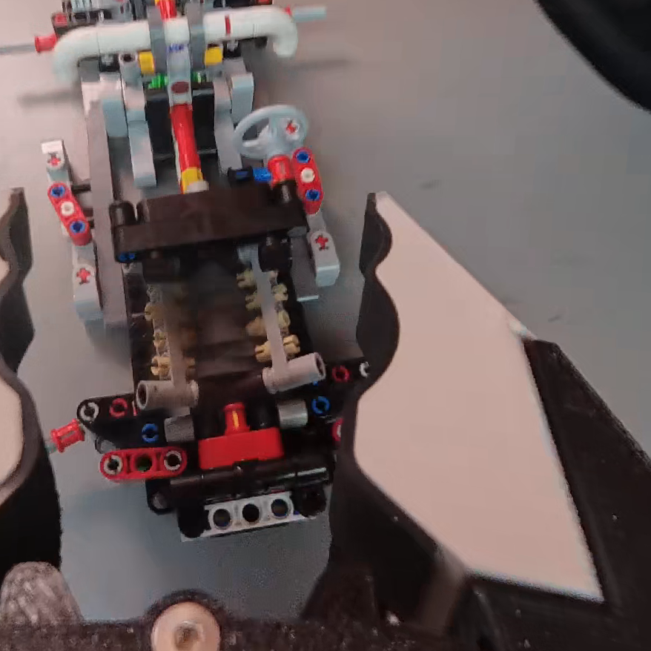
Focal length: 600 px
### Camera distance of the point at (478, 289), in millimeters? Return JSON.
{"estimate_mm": 109}

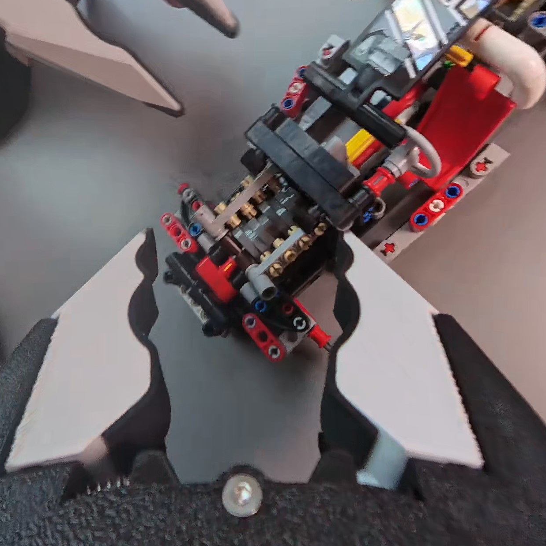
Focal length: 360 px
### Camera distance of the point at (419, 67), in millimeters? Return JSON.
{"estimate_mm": 114}

